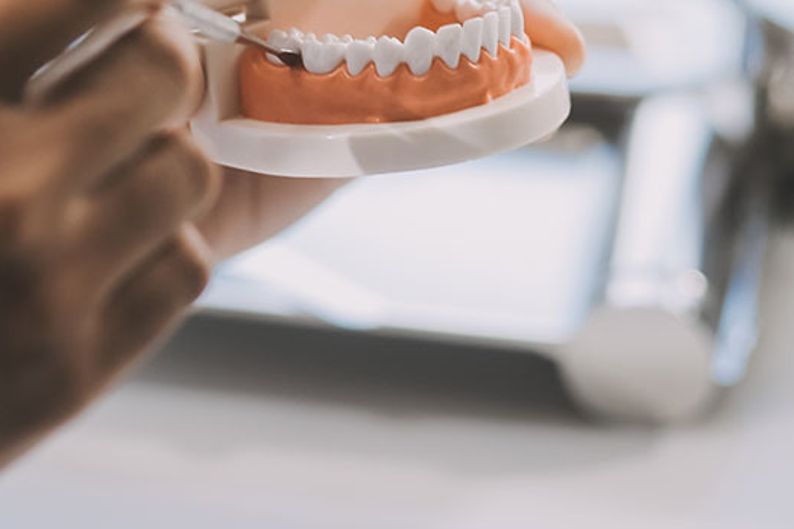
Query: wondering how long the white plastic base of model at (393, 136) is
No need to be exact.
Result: 7cm
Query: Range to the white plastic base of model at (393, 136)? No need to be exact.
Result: 49cm
